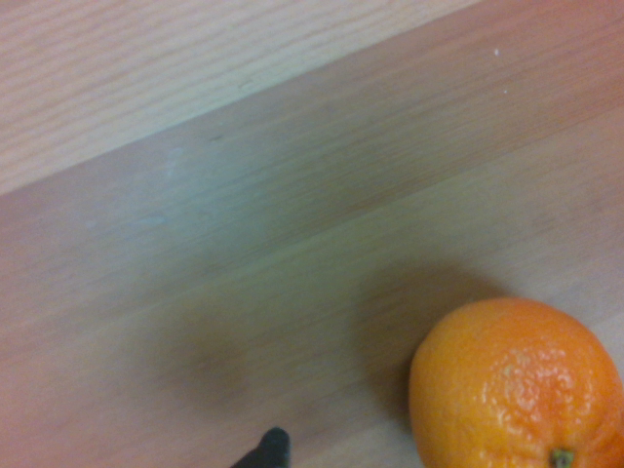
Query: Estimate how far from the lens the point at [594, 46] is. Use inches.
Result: 6.2
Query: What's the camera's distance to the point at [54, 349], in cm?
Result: 14.9
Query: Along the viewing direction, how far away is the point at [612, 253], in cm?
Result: 16.4
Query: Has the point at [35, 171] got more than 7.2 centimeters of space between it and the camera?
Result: yes
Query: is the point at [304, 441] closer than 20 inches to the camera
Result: yes
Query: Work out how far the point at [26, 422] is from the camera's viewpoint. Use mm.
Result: 150
